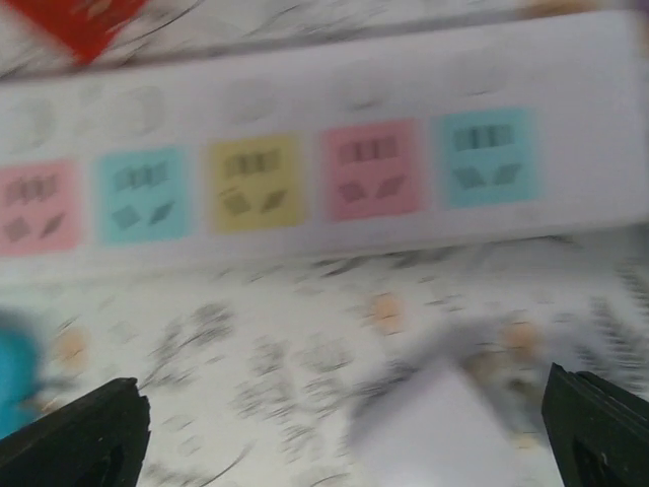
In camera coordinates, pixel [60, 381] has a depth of 194 millimetres.
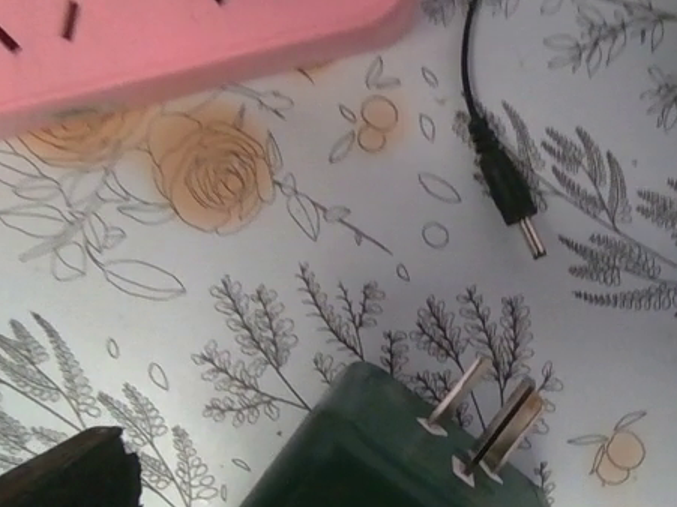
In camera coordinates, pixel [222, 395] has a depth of 162 millimetres.
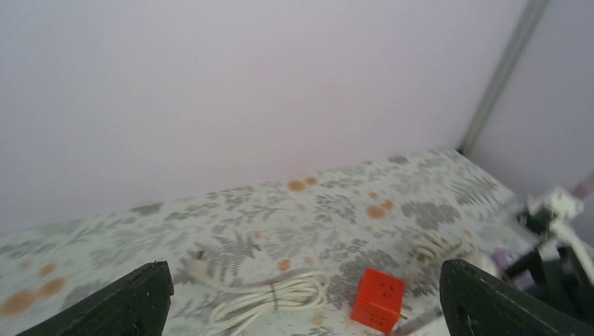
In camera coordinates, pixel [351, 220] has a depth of 613 millimetres.
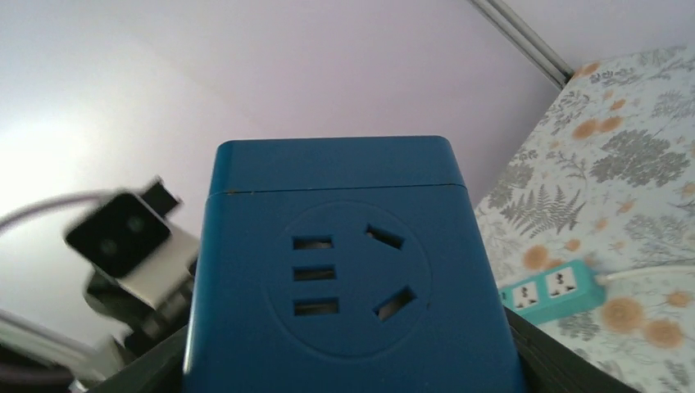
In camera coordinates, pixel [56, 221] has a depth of 635 millimetres.
